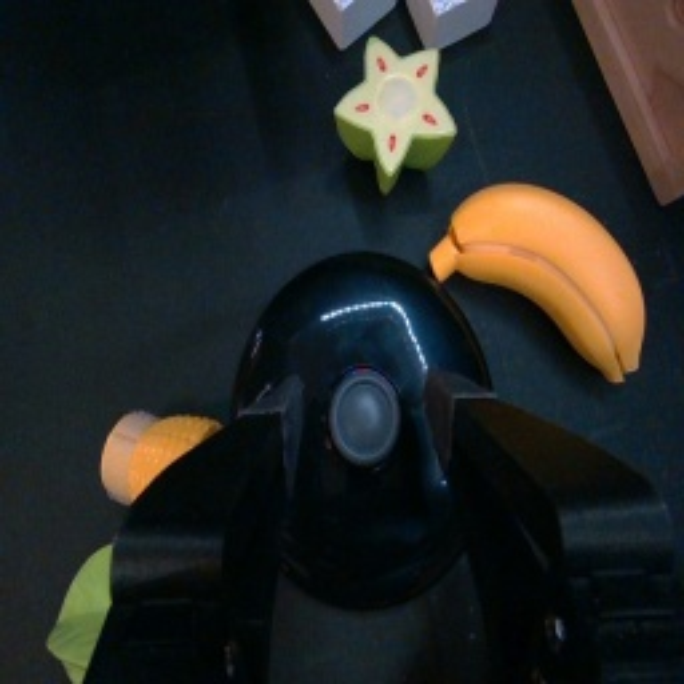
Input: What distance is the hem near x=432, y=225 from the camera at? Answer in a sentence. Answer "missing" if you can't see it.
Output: missing
Input: At which pixel can you see the table, and how far away, in cm? Answer "missing" if you can't see it.
Output: x=161, y=215, 21.5 centimeters
